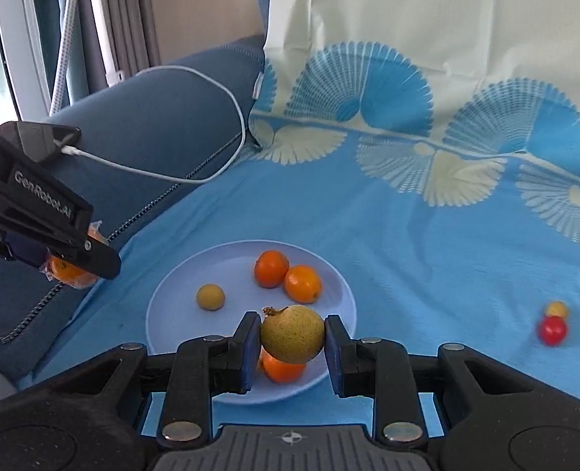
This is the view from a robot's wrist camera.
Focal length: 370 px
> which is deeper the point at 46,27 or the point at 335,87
Of the point at 46,27 and the point at 335,87, the more distant from the viewpoint is the point at 46,27.
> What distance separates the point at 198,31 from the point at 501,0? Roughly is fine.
The segment joining the point at 198,31 and the point at 501,0 has a length of 75 cm.
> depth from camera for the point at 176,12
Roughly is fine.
In camera coordinates, the point at 176,12 has a depth of 86 cm.
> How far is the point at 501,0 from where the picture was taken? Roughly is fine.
As far as I can tell, the point at 501,0 is 43 cm from the camera.
